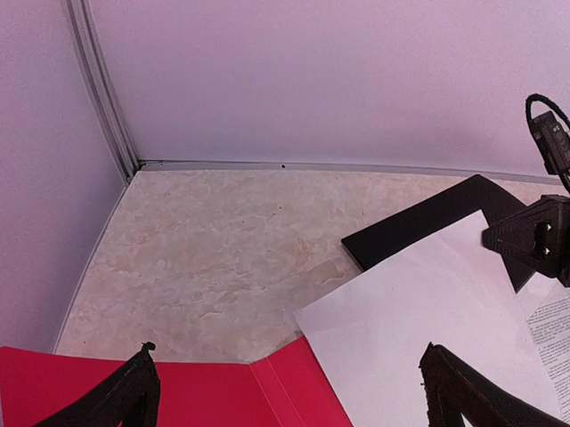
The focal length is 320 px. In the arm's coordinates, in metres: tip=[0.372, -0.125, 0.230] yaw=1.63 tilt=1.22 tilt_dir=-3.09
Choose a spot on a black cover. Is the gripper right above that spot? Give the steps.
Black cover: at (370, 245)
Spot straight below the gripper: below the image
Gap right in the image ≈ 0.108 m
Gap up in the image ≈ 0.212 m
Image right, in the arm's axes = (cos(yaw), sin(yaw)) = (cos(1.63), sin(1.63)) = (-0.059, 0.998)
Image up, in the arm's axes = (-sin(yaw), cos(yaw)) = (-0.998, -0.059)
Move = gap right × image right + gap up × image up = 0.108 × (-0.059, 0.998) + 0.212 × (-0.998, -0.059) = (-0.218, 0.095) m
Target = tip + move = (0.372, -0.125) + (-0.218, 0.095) = (0.154, -0.030) m
Length of the move = √((-0.218)² + 0.095²) = 0.238 m
Lined up (within 0.02 m)? 0.238 ≥ 0.02, so no
